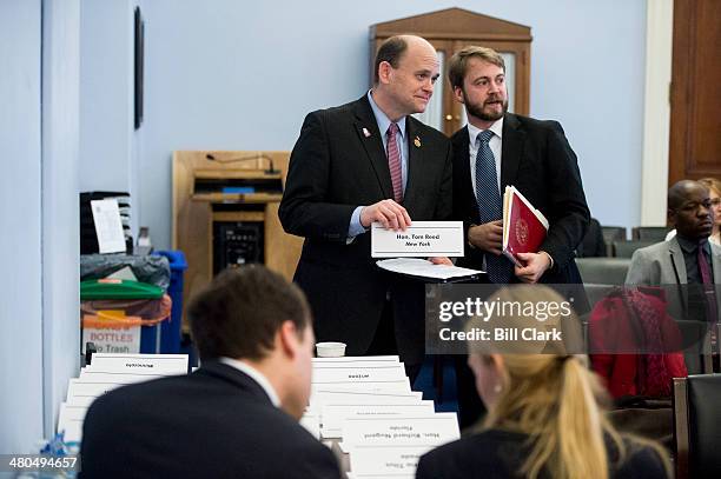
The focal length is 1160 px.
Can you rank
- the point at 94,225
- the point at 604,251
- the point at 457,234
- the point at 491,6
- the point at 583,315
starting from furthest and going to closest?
the point at 491,6 > the point at 604,251 > the point at 94,225 > the point at 583,315 > the point at 457,234

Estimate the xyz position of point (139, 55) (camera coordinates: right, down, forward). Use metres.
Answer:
(-1.65, -1.37, 8.66)

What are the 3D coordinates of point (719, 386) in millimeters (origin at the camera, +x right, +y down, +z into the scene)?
(992, 407, 3203)

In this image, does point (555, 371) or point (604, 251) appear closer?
point (555, 371)

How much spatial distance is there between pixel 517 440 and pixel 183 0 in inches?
329

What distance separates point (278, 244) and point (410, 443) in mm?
6810

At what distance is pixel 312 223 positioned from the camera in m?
3.69

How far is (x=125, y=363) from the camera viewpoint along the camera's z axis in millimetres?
2934

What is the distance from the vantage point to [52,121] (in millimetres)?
2873

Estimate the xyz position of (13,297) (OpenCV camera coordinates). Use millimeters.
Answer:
(-787, 131, 2627)

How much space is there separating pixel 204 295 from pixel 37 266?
112 centimetres

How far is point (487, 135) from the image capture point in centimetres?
392

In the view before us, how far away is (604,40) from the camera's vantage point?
1036 cm

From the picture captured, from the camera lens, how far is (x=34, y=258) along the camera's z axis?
2.79 metres

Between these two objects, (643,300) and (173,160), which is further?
(173,160)

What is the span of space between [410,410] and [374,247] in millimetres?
988

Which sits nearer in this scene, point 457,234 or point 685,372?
point 457,234

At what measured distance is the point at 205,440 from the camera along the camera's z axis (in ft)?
5.67

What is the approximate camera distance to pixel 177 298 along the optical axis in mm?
6934

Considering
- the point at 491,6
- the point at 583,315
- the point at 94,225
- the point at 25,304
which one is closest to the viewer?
the point at 25,304

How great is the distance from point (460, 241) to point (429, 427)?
112 centimetres

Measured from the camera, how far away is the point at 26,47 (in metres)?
2.66

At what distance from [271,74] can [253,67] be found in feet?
0.54
